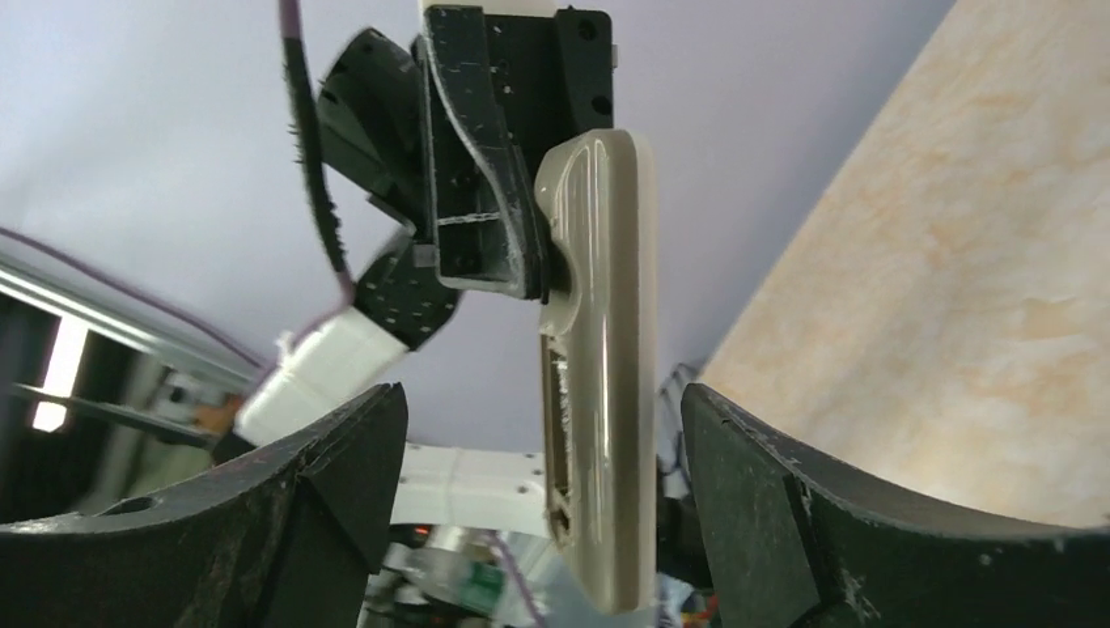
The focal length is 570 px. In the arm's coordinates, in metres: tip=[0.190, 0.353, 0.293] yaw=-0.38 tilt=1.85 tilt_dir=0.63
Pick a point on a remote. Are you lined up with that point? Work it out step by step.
Remote: pixel (604, 329)
Going straight down, the gripper lands at: (571, 411)
Gap right in the image: about 0.025 m
Gap up in the image: about -0.005 m (measured in the arm's xy plane; from this camera angle, the point appears above the landing spot)
Image right, in the arm's axes = (cos(yaw), sin(yaw)) = (cos(-0.38), sin(-0.38)) = (0.929, -0.371)
Image up, in the arm's axes = (-sin(yaw), cos(yaw)) = (0.371, 0.929)
Move = gap right * image right + gap up * image up = 0.025 * (0.929, -0.371) + (-0.005) * (0.371, 0.929) = (0.021, -0.014) m
New position = tip + move = (0.190, 0.353) + (0.021, -0.014) = (0.211, 0.339) m
Length of the move = sqrt(0.021^2 + (-0.014)^2) = 0.025 m
Lined up (within 0.02 m)? 0.025 >= 0.02, so no
